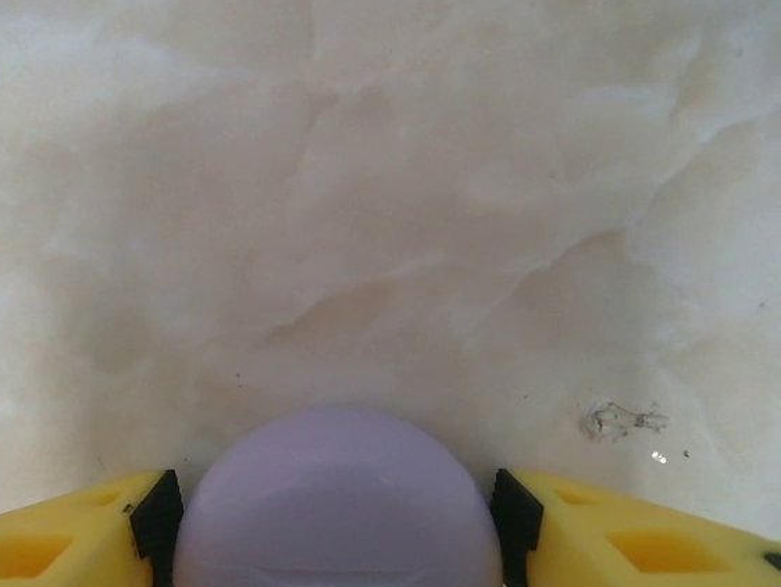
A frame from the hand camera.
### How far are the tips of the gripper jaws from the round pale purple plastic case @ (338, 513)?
20 mm

